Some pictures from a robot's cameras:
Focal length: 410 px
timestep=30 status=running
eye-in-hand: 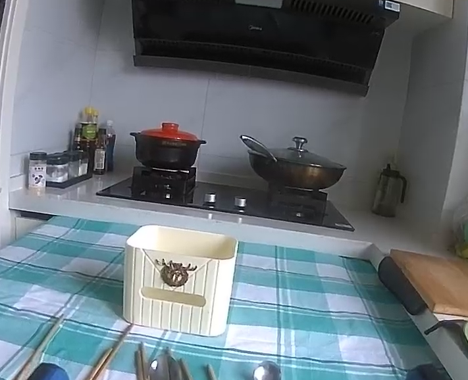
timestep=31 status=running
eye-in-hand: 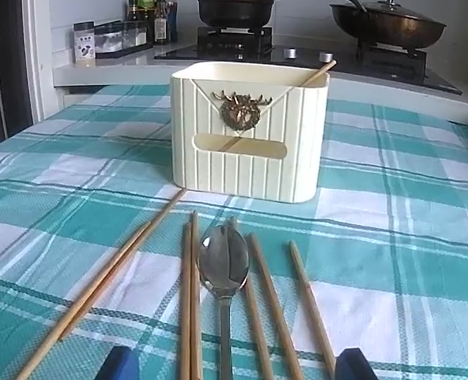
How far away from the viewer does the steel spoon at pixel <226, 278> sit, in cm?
29.7
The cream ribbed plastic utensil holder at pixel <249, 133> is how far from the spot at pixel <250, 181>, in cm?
5.3
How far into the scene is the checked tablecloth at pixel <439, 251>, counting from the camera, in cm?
35.0
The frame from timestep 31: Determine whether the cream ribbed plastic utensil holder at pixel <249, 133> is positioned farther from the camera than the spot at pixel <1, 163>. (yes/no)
no
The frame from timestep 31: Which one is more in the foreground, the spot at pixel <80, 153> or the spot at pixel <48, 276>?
spot at pixel <48, 276>
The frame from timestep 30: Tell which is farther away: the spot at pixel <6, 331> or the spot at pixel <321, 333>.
spot at pixel <321, 333>
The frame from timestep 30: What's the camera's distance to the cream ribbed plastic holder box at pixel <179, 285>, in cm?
56.0
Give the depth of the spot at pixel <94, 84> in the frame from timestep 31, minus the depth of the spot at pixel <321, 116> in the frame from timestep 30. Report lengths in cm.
-60.8
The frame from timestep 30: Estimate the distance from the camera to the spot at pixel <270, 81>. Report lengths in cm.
154.4
